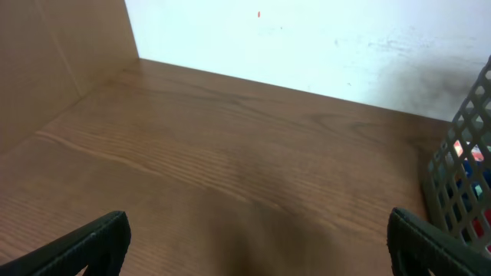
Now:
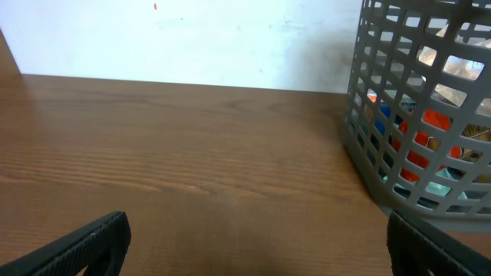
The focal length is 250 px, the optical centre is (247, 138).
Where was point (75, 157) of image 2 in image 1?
[186, 156]
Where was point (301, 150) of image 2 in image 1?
[376, 185]
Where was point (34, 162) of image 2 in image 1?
[158, 155]
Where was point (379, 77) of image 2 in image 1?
[481, 152]
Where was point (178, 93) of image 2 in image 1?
[266, 97]
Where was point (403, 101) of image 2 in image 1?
out of view
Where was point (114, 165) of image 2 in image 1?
[215, 170]
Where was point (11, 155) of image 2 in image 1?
[143, 146]
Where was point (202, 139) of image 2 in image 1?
[286, 155]
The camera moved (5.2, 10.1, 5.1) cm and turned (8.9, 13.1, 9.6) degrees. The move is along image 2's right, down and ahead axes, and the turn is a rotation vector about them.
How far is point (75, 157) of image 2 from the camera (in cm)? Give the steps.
In image 1: (186, 156)
Lens distortion: small
With the camera's turn undone = (186, 156) rotated by (-8.9, -13.1, -9.6) degrees = (126, 216)
Disparity in y = 216 - 157 = 59 px
Pixels from centre = 216 - 138 = 78 px
Depth = (focal length · move down - pixels from centre · move ahead) / disparity = (250 · 10.1 - 78 · 5.1) / 59 = (2525 - 397.8) / 59 = 2127.2 / 59 = 36.1 cm
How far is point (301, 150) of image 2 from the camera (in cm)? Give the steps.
In image 1: (376, 185)
Lens distortion: small
With the camera's turn undone = (376, 185) rotated by (-8.9, -13.1, -9.6) degrees = (322, 204)
Disparity in y = 204 - 150 = 54 px
Pixels from centre = 204 - 138 = 66 px
Depth = (focal length · move down - pixels from centre · move ahead) / disparity = (250 · 10.1 - 66 · 5.1) / 54 = (2525 - 336.6) / 54 = 2188.4 / 54 = 40.5 cm
